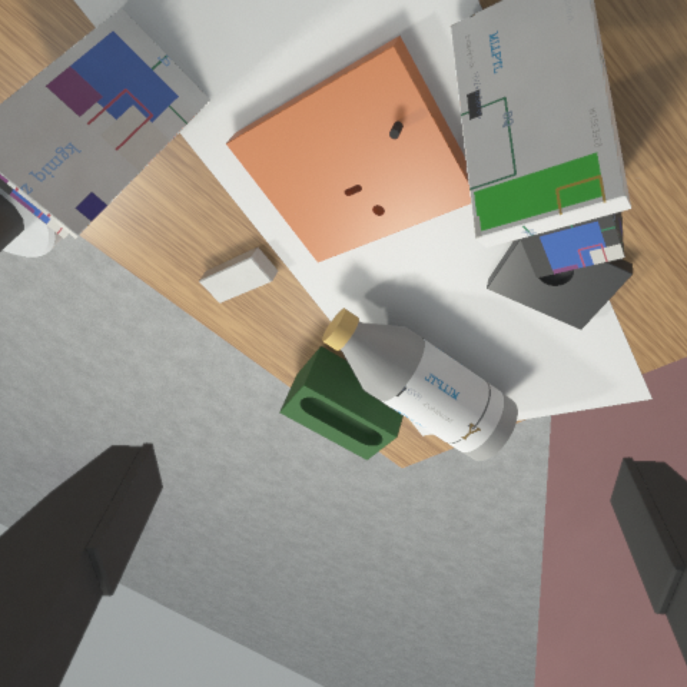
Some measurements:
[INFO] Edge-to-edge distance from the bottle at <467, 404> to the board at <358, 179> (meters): 0.04 metres
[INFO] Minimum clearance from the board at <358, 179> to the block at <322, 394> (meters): 0.10 metres
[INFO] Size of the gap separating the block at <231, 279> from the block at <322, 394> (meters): 0.08 metres
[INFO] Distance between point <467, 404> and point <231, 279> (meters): 0.21 metres
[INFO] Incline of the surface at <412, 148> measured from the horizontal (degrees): 0 degrees
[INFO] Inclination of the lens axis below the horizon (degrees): 41 degrees
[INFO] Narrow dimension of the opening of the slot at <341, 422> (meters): 0.03 metres
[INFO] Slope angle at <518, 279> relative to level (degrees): 0 degrees
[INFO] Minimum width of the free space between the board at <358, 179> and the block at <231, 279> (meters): 0.05 metres
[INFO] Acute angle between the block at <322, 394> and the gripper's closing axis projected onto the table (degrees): 30 degrees
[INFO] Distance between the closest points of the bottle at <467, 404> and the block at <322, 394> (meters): 0.03 metres
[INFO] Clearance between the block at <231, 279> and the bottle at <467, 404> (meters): 0.05 metres
